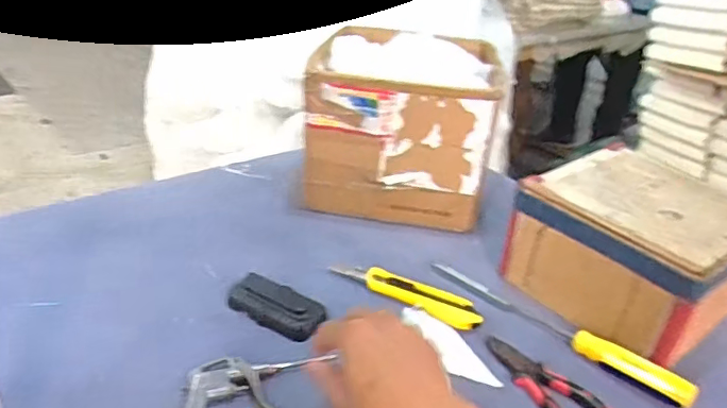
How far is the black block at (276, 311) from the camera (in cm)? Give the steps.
Edge pixels: (231, 286), (317, 328)
True size parallel to the image plane: about 10.1 cm
Apparent size = sqrt((317 - 231)^2 + (328 - 286)^2) = 96 px
Focal length: about 600 px
Distance from the camera = focal length * true size / apparent size = 600 * 10.1 / 96 = 63.1 cm
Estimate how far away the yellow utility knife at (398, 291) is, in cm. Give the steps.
Edge pixels: (333, 266), (473, 329)
True size parallel to the image plane: about 17.3 cm
Apparent size = sqrt((473 - 333)^2 + (329 - 266)^2) = 154 px
Distance from the camera = focal length * true size / apparent size = 600 * 17.3 / 154 = 67.4 cm
